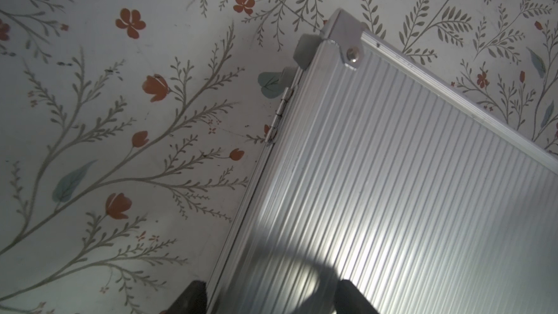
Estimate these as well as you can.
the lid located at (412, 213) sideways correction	Right by 6.3 centimeters.
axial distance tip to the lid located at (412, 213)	1.8 centimeters.
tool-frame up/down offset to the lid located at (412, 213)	Up by 2.6 centimeters.
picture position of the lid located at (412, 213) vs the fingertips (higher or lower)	Higher.
